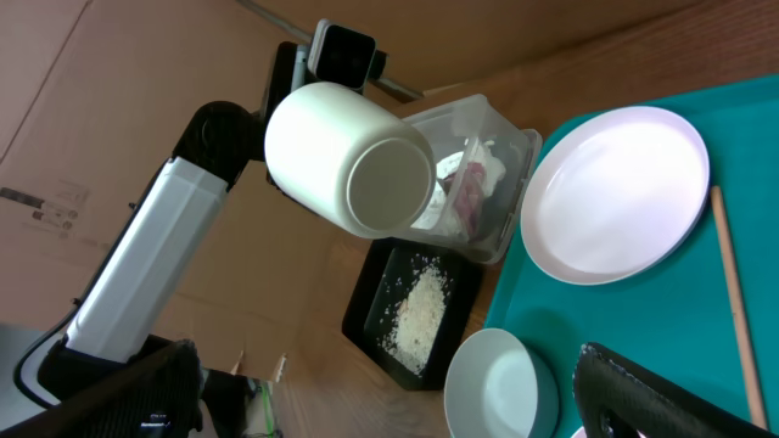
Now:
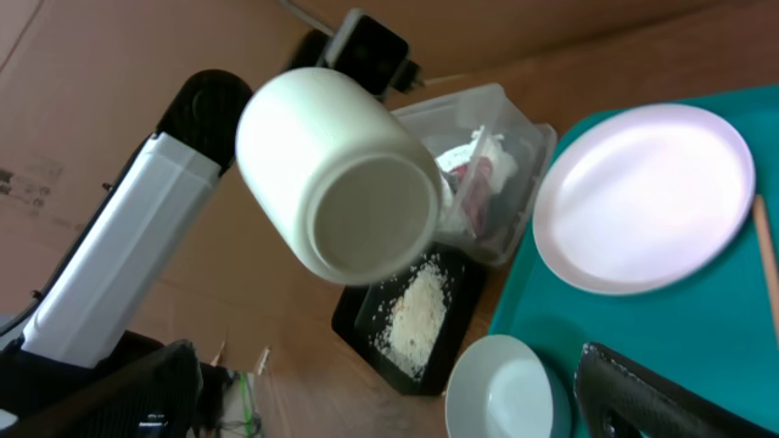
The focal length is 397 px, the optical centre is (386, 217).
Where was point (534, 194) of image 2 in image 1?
[522, 194]
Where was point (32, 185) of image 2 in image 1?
[61, 209]
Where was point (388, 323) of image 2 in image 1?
[394, 324]
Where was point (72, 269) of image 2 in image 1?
[102, 279]
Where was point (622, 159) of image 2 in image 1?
[599, 159]
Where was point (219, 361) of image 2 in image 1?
[238, 370]
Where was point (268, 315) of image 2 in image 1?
[283, 324]
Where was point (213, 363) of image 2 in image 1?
[233, 372]
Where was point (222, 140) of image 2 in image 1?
[229, 159]
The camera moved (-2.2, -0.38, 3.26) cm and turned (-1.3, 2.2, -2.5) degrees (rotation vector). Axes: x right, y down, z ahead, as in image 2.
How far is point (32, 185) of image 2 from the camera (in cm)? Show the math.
Match in image 1: (61, 209)
Lens distortion: small
With the camera's turn undone = (61, 209) rotated by (1.3, -2.2, 2.5) degrees = (35, 185)
Parallax in x = 35 - 32 = 3 px, too small to triangulate
Estimated depth ≈ 74.3 cm
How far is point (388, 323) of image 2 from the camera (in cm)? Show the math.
Match in image 1: (394, 324)
Lens distortion: small
With the camera's turn undone = (394, 324) rotated by (1.3, -2.2, 2.5) degrees = (374, 314)
Parallax in x = 374 - 388 = -14 px
Pixels from centre = 374 - 386 = -12 px
Depth = (focal length · move right - pixels from centre · move ahead) / parallax = (397 · (-2.2) - (-12) · 3.26) / (-14) = (-873.4 - (-39.12)) / (-14) = -834.28 / (-14) = 59.6 cm
